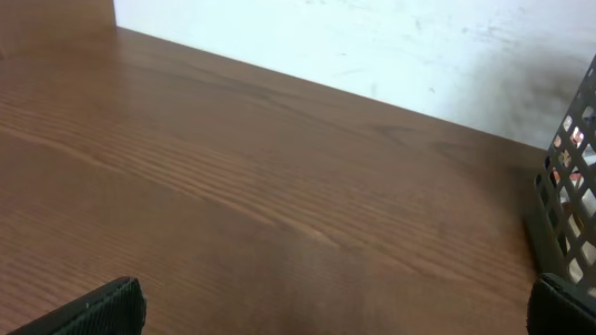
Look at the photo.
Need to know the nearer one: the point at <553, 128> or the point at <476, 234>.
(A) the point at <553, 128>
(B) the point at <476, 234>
(B) the point at <476, 234>
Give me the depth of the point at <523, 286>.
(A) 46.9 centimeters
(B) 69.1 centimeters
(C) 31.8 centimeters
(C) 31.8 centimeters
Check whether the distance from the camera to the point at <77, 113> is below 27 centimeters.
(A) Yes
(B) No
(B) No
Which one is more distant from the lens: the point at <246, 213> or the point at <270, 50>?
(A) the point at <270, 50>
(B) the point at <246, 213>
(A) the point at <270, 50>
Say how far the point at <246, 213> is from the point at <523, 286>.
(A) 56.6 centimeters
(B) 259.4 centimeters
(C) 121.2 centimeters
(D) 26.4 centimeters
(D) 26.4 centimeters
